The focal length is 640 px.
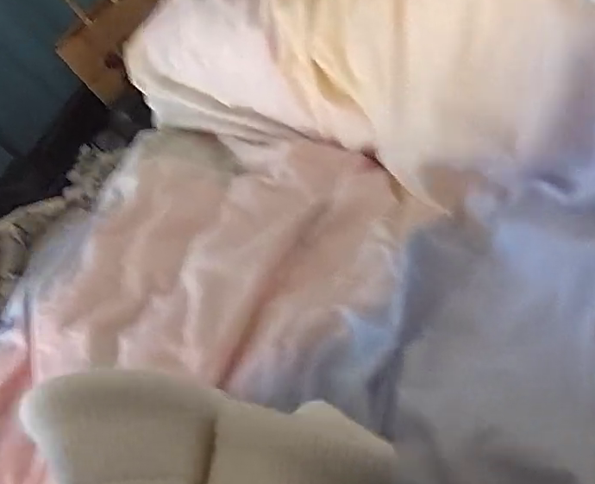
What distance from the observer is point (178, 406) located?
80 mm

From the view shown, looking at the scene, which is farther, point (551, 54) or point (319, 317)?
point (319, 317)

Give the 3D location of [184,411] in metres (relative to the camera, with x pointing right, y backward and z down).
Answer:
(-0.014, -0.080, 0.022)

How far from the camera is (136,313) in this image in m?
0.40

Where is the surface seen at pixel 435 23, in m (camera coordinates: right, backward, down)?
(0.062, -0.269, -0.097)

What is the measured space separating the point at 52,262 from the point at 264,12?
0.849 feet

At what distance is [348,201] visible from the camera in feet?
1.20

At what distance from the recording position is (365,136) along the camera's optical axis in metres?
0.38

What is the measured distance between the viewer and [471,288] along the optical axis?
25.9cm

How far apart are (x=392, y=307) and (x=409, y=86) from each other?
0.10 metres

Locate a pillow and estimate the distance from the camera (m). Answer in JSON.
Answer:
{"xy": [458, 47], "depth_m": 0.258}

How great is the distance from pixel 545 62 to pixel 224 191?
0.28m

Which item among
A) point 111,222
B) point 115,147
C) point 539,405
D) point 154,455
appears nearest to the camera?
point 154,455

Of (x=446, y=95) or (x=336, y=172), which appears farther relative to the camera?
(x=336, y=172)

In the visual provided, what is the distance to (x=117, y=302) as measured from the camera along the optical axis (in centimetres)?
40.8

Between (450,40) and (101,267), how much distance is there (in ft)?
0.96

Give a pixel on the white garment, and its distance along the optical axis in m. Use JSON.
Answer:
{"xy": [199, 478], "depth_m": 0.078}

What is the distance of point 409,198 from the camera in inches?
13.37

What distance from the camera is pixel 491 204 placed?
277 millimetres
